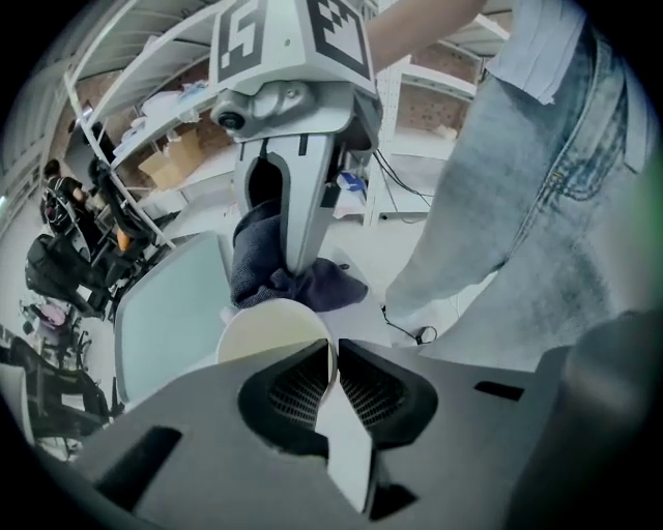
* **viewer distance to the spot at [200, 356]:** 15.5 cm.
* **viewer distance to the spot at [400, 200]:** 115.8 cm.
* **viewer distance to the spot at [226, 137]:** 99.7 cm.
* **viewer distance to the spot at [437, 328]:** 80.3 cm.
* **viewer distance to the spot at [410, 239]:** 115.5 cm.
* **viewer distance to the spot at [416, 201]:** 115.6 cm.
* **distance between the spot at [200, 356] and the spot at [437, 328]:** 107.8 cm.
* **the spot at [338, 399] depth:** 13.1 cm.
